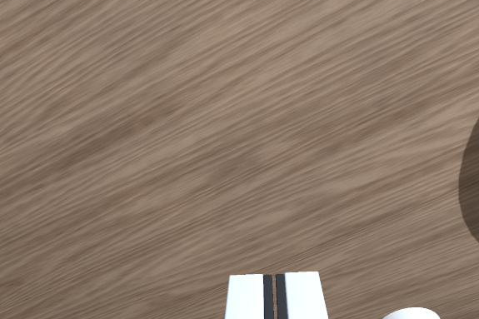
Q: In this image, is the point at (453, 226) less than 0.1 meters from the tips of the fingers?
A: No
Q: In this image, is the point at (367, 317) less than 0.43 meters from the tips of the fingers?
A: Yes
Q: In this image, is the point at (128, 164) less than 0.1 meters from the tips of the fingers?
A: No
